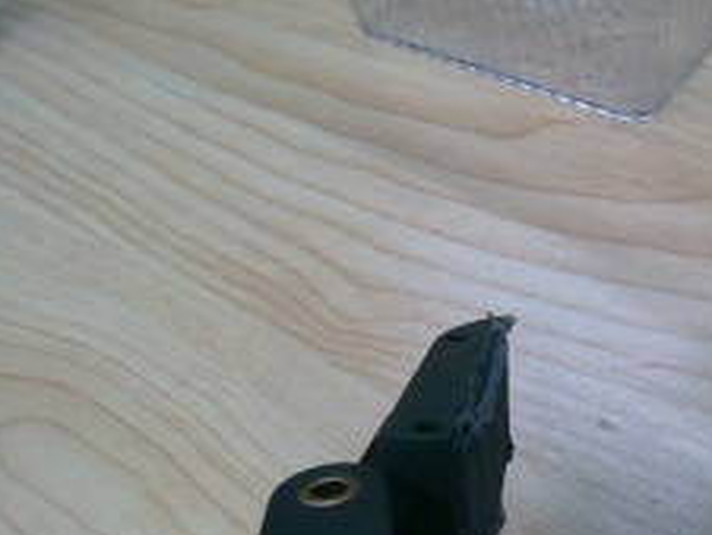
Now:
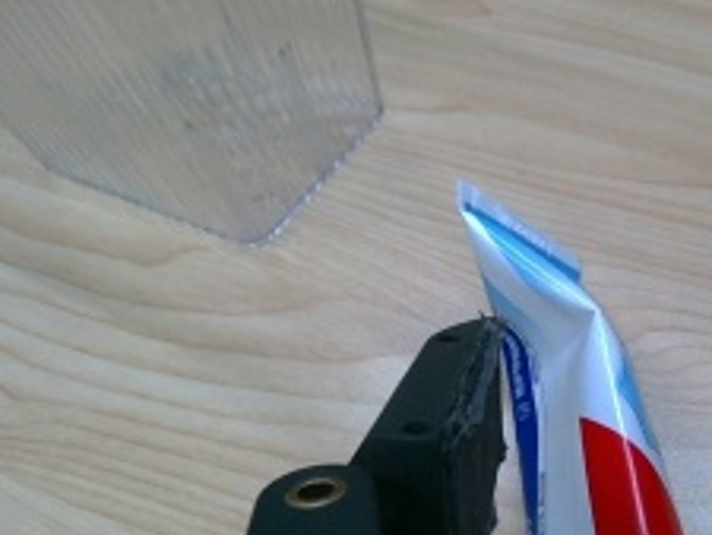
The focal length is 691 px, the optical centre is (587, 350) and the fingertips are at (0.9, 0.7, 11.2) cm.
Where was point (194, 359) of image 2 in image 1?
[585, 252]
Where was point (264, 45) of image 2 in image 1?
out of view
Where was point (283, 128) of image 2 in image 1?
out of view
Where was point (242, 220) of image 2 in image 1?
[612, 93]
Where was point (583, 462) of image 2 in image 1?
out of view
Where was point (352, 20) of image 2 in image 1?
out of view
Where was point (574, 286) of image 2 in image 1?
out of view
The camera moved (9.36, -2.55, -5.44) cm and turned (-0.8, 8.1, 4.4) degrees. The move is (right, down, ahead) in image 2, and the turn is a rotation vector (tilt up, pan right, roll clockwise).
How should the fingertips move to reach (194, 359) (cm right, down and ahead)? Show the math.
Match in image 1: (585, 252)
Lens distortion: small
Without the rotation = (585, 252) rotated by (0.8, -8.1, -4.4) degrees = (479, 245)
Shift in x = 479 − 194 = 285 px
Pixels from centre = 479 − 587 = -108 px
Depth = (focal length × move right − pixels from centre × move ahead) ÷ shift = (691 × 9.36 − (-108) × (-5.44)) ÷ 285 = (6467.76 − 587.52) ÷ 285 = 5880.24 ÷ 285 = 20.6 cm
Right of the camera = (x − centre x) × depth ÷ focal length = (194 − 587) × 20.6 ÷ 691 = -11.7 cm
Down from the camera = (y − centre y) × depth ÷ focal length = (359 − 350) × 20.6 ÷ 691 = 0.3 cm
From the fingertips = (right, down, depth) − fingertips = (-11.7, 0.3, 20.6) − (0.9, 0.7, 11.2) = (-12.6, -0.4, 9.4) cm
Between the fingers? no
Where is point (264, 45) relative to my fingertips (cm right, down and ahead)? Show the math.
Match in image 1: out of view, so can't triangulate
Depth ≈ 19.2 cm
Right of the camera ≈ -9.1 cm
Down from the camera ≈ -8.6 cm
From the fingertips = (right, down, depth) − fingertips = (-9.1, -8.6, 19.2) − (0.9, 0.7, 11.2) = (-10.0, -9.3, 8.0) cm
Between the fingers? no
